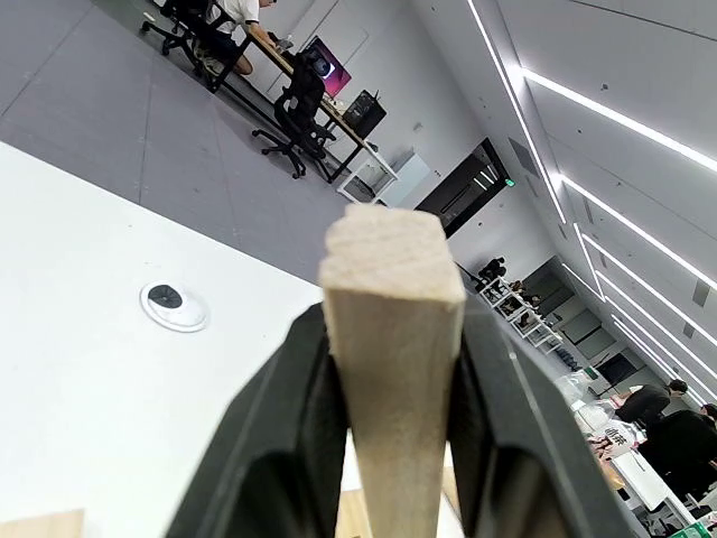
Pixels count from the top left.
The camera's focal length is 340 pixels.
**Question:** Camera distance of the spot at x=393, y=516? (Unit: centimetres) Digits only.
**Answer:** 9.4

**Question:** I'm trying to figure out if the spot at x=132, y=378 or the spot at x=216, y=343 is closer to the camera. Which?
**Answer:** spot at x=132, y=378

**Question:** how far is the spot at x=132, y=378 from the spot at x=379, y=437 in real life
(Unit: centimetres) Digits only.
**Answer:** 27.8

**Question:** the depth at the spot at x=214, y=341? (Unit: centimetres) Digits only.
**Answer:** 35.8

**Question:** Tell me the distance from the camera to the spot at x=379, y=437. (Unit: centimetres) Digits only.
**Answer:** 7.8

